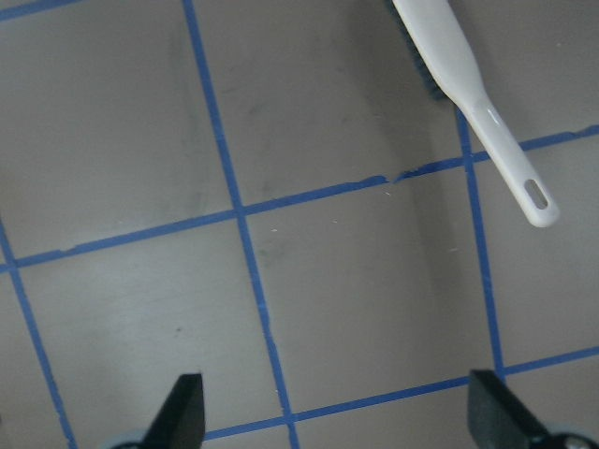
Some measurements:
* **range to the brush handle at (531, 194) from gripper tips (cm):** 29.0
